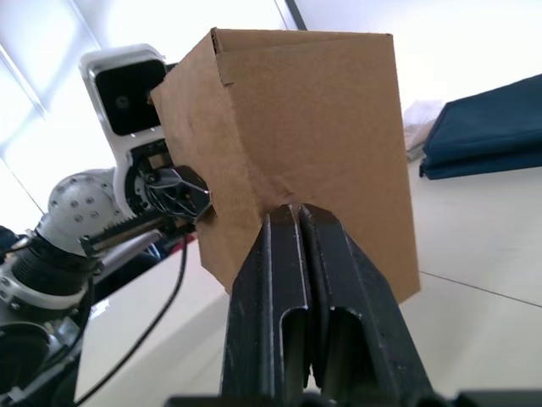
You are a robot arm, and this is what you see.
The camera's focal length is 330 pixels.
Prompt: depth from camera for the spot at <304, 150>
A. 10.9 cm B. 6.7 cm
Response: A.

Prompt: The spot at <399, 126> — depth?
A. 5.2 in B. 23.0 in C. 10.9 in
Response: A.

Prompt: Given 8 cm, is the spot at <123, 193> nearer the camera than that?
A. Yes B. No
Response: B.

